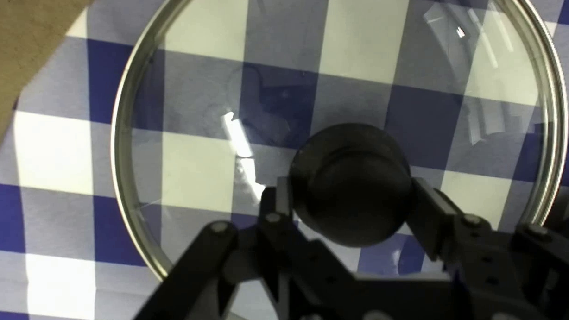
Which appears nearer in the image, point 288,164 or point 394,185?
point 394,185

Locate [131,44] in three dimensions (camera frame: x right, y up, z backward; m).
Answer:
(-0.082, 0.062, -0.182)

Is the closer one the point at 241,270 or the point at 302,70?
the point at 241,270

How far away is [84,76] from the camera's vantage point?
0.186 meters

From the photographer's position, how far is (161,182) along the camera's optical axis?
0.201 metres

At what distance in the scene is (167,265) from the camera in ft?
0.693

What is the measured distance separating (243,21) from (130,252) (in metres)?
0.155

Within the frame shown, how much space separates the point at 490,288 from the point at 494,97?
0.466ft

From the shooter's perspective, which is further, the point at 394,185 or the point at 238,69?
the point at 238,69

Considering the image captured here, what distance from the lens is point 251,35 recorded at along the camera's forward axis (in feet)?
0.591

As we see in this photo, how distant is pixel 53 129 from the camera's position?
19.3cm

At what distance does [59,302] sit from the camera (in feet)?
0.728

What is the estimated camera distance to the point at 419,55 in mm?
184

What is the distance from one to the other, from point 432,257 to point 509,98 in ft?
0.367

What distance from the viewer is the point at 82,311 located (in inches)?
8.83

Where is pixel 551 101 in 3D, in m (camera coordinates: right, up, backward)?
(0.148, 0.033, -0.189)

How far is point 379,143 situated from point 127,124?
0.137m

